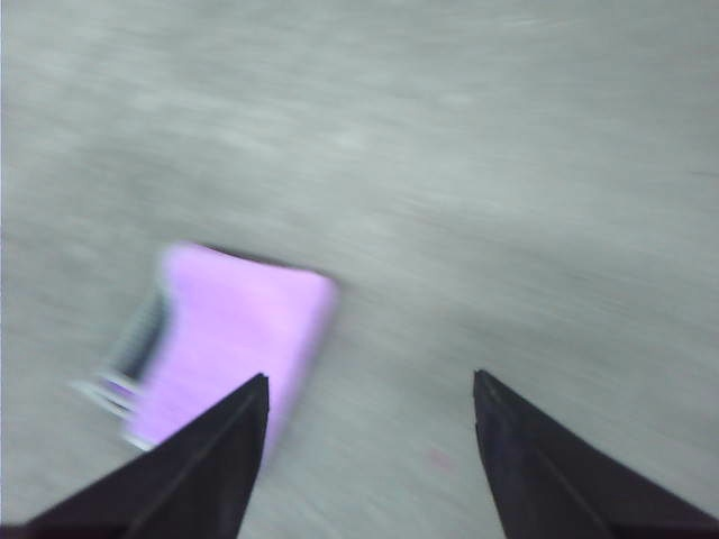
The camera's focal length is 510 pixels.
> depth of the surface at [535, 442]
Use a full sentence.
Measured from the camera, the surface at [535, 442] is 3.5 in away.
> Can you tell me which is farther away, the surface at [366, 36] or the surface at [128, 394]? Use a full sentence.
Of the surface at [366, 36] and the surface at [128, 394], the one with the larger depth is the surface at [366, 36].
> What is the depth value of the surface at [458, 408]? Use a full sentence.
The distance from the camera to the surface at [458, 408] is 12.1 in.
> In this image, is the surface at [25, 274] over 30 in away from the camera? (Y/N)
N
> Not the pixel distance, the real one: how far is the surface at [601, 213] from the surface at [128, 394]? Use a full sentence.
In the real scene, the surface at [601, 213] and the surface at [128, 394] are separated by 13.0 in, point to point.
